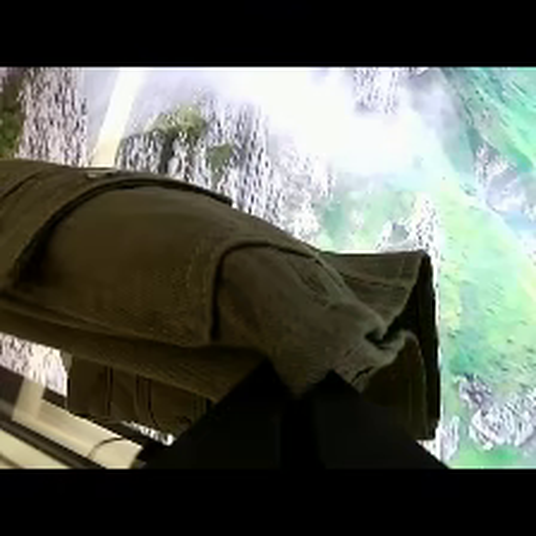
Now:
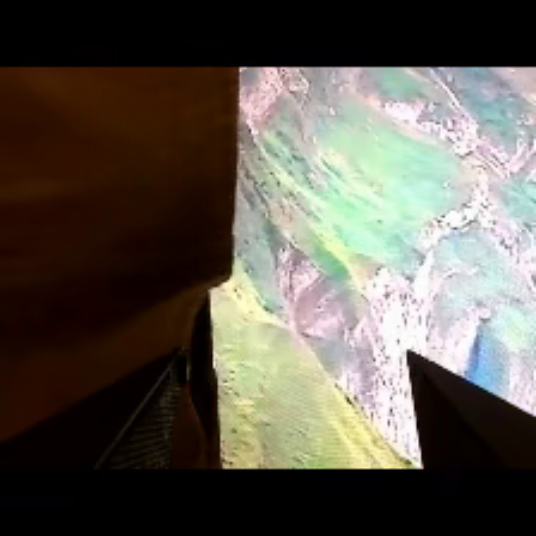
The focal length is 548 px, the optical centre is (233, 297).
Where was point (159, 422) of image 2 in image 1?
on the gripper
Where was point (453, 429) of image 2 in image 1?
on the gripper
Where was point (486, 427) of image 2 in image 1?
on the gripper
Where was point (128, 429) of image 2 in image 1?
on the gripper
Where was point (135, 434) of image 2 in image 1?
on the gripper
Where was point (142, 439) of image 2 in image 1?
on the gripper
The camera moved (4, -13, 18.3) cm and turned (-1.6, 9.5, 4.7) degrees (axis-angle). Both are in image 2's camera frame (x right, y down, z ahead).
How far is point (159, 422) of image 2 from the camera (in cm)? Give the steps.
In image 1: it moves with the camera, so can't triangulate
Depth by eye: about 14.3 cm
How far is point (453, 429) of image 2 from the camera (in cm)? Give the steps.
In image 1: it moves with the camera, so can't triangulate
Depth by eye: about 13.0 cm
